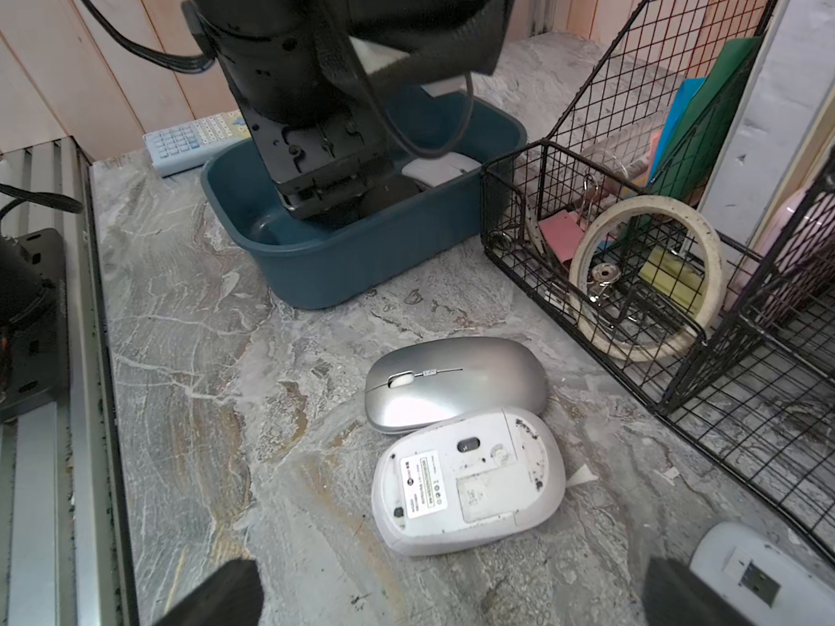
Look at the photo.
Quick question, how long is the white mouse located at (469, 480)?
A. 0.191 meters
B. 0.097 meters
C. 0.376 meters
Answer:
B
Find the depth of the white mouse located at (469, 480).
A. 0.047 meters
B. 0.208 meters
C. 0.078 meters
D. 0.127 meters
Answer:
B
